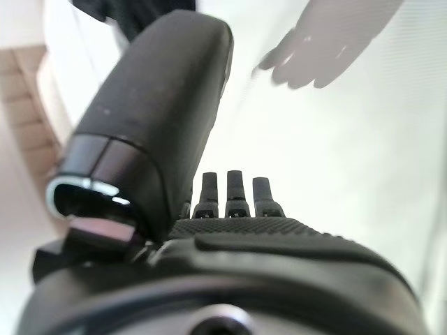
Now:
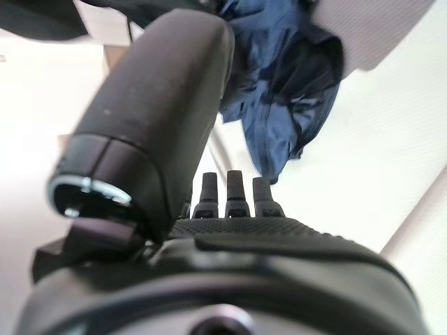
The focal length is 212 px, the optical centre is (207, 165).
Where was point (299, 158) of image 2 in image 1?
hidden
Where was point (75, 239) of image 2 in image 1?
on the gripper
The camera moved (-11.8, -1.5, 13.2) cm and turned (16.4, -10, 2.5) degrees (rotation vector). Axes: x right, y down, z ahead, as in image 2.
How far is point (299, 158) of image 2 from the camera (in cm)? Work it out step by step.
Same point in image 1: hidden, so can't triangulate
Depth by eye ≈ 30.7 cm
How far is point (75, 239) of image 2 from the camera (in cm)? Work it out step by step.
Same point in image 1: it moves with the camera, so can't triangulate
Depth by eye ≈ 5.0 cm
